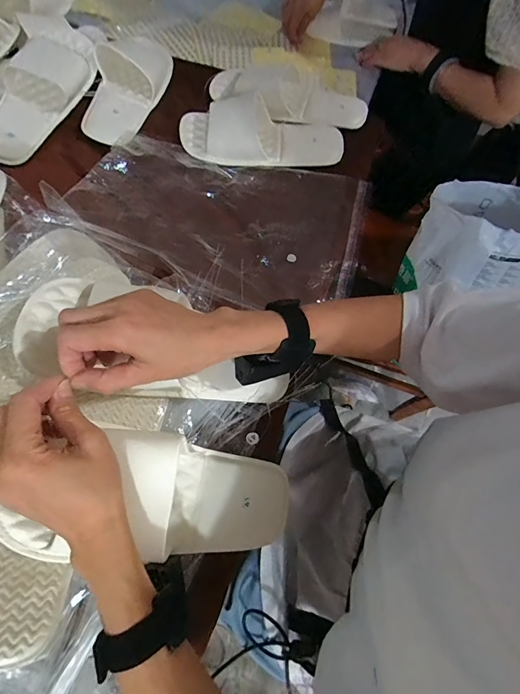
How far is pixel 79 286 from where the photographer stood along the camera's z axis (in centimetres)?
35.3

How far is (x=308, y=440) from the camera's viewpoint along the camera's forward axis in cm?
60.0

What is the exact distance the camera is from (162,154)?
0.520m

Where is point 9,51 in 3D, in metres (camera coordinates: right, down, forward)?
(-0.392, -0.463, 0.562)

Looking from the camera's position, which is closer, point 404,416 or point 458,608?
point 458,608

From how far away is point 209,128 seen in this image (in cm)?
54.7

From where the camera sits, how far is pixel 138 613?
0.789 feet

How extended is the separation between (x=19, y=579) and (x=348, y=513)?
1.162 feet

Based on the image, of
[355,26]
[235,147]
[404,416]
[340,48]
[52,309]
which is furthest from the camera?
[404,416]

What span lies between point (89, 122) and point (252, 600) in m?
0.756

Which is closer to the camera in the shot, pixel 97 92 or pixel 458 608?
pixel 458 608

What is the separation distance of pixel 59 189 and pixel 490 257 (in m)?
0.716

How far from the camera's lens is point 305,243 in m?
0.493

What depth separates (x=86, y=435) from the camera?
26.1 cm

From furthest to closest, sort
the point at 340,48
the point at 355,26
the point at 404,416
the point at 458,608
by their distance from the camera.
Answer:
the point at 404,416
the point at 355,26
the point at 340,48
the point at 458,608

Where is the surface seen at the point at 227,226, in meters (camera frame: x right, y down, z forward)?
(-0.046, -0.170, 0.506)

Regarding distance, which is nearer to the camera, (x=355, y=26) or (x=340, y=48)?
(x=340, y=48)

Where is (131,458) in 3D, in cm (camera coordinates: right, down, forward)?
(-10.6, 9.2, 29.6)

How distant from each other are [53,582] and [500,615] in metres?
0.313

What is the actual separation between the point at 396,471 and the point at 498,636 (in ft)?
1.033

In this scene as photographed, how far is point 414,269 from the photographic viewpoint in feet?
2.438

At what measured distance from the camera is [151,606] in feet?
0.818

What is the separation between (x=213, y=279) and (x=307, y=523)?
375 millimetres
